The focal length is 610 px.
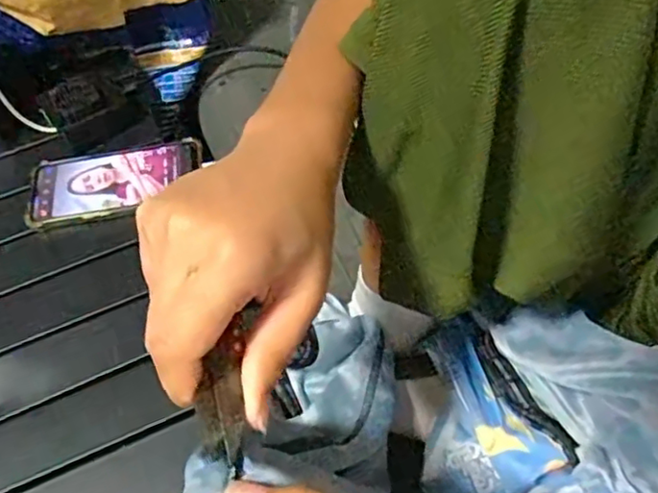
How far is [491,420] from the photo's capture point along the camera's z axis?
44.9 cm

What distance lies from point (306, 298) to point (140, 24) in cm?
63.1

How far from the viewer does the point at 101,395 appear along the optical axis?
0.47 m

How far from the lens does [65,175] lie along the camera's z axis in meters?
0.58

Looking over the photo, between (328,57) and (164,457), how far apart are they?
0.30 meters

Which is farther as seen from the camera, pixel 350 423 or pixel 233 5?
pixel 233 5

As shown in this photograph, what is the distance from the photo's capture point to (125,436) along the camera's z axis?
0.45 meters

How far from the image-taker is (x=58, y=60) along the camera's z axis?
2.188 ft

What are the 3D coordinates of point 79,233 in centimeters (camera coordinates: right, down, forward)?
(-23.4, -1.2, 56.0)

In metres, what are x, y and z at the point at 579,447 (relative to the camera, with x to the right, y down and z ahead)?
(0.174, 0.140, 0.422)

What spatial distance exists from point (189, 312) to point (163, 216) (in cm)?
4.2

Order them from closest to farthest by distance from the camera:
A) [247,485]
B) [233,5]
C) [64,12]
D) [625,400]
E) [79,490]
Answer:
[247,485] < [625,400] < [79,490] < [64,12] < [233,5]

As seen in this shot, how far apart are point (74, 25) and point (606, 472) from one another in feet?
2.09

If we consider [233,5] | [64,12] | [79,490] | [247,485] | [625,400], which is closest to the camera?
[247,485]

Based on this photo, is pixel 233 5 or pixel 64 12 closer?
pixel 64 12

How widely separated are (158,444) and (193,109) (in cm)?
44.4

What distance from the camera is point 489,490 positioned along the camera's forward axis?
436 millimetres

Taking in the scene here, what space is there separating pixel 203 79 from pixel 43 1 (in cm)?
19.9

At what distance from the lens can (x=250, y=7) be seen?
80.7 centimetres

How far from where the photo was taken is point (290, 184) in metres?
0.24

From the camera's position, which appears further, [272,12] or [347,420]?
[272,12]

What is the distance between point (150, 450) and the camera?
44.0cm

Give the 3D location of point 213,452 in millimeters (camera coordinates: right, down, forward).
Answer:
(-41, 72, 210)
